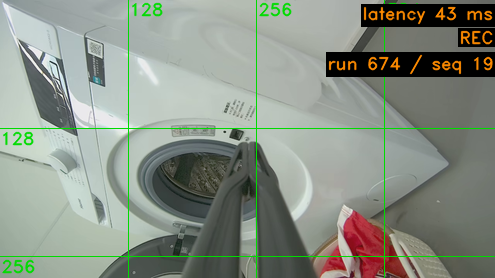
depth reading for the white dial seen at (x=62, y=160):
0.389 m
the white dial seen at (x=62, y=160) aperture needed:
0.054 m
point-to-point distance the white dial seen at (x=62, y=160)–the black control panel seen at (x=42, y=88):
0.169 m
